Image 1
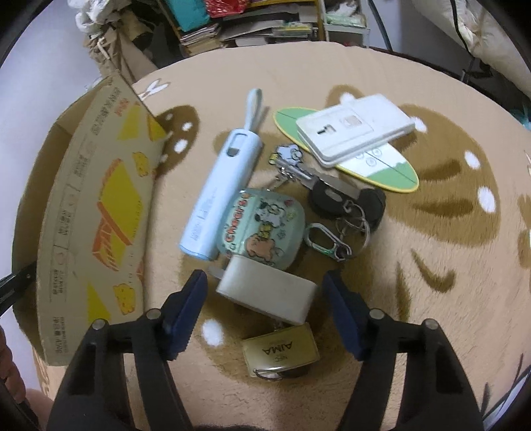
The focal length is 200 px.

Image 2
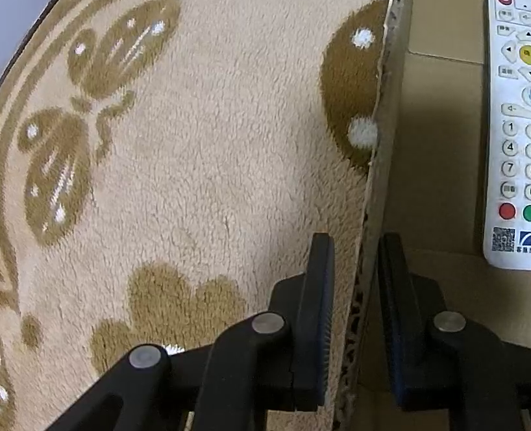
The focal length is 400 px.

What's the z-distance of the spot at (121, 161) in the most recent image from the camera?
Maybe 23.4 cm.

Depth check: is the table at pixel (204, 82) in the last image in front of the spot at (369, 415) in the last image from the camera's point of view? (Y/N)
N

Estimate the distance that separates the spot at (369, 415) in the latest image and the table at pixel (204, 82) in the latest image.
roughly 19.5 cm

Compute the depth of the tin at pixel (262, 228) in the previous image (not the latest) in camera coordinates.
It's about 12.7 cm away.

